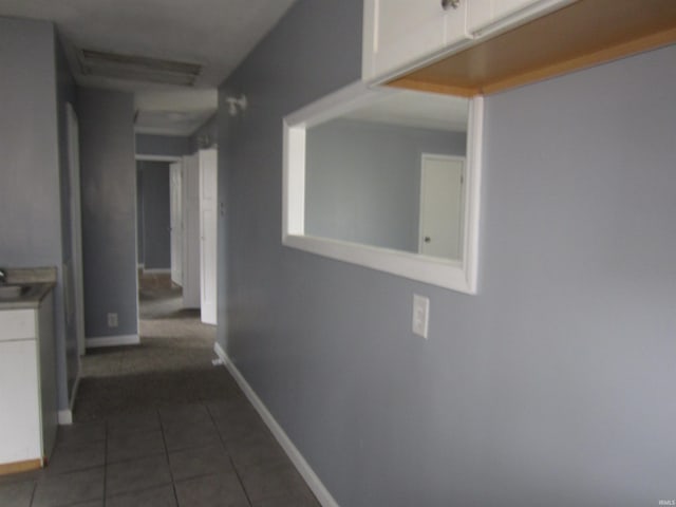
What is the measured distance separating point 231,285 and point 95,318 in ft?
5.69

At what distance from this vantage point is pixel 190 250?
642cm

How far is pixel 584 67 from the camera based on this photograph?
0.96 metres

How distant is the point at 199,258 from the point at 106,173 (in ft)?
6.50

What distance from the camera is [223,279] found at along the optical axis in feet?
14.0

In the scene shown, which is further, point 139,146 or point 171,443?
point 139,146

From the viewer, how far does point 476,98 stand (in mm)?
1238

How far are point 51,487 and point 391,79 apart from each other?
8.21ft

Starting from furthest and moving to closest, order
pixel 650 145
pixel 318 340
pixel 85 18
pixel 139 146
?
pixel 139 146 > pixel 85 18 > pixel 318 340 > pixel 650 145

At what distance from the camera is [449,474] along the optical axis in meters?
1.41

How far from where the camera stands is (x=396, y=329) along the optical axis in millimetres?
1657

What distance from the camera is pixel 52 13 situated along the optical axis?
2.71 metres

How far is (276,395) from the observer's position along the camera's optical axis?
2920 mm

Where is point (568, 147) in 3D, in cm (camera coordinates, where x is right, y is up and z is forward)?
(48, 22, 102)

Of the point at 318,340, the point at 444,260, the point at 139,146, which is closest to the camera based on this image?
the point at 444,260

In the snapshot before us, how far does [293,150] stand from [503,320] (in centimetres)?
169

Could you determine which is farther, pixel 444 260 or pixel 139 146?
pixel 139 146

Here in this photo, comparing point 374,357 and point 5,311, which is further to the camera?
point 5,311

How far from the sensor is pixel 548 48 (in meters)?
0.88

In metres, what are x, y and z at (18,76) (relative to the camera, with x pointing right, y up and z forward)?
(-1.81, 1.00, 2.76)

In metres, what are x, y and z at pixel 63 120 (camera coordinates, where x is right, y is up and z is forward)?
(-1.86, 0.90, 3.30)

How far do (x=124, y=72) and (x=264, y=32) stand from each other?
158 centimetres

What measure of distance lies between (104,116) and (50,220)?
2.05m
